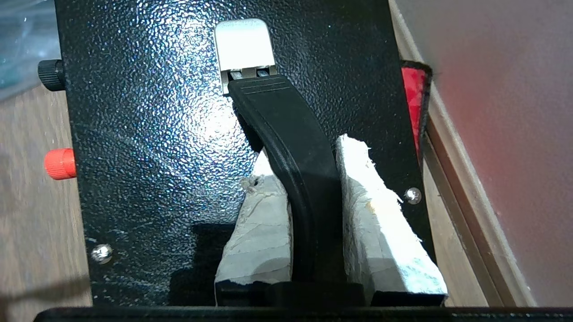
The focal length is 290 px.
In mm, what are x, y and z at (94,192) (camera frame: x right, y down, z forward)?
(-76, 13, 112)

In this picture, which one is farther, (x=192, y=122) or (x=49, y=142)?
(x=49, y=142)

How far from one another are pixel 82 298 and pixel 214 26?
458mm

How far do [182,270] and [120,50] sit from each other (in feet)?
0.310

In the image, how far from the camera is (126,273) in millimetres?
112

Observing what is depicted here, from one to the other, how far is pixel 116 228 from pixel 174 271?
1.12 inches

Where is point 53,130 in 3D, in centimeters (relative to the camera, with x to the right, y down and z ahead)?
(-37.7, -4.8, 45.9)

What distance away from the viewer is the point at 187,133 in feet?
0.399

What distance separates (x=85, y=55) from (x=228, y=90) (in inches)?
2.38

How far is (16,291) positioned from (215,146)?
487 mm

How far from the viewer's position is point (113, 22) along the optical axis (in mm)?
120

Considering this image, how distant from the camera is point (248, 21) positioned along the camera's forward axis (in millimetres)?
124

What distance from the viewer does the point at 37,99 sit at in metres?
0.451

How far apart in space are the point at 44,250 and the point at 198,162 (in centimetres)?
45.6

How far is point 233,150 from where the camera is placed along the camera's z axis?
0.124 metres

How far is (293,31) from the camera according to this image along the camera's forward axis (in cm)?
13.3

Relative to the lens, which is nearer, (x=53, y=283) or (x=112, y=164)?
(x=112, y=164)

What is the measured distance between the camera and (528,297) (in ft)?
1.185

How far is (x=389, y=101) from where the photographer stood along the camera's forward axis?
5.44 inches

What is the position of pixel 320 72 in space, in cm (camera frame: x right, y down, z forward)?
(1.5, -4.1, 13.4)
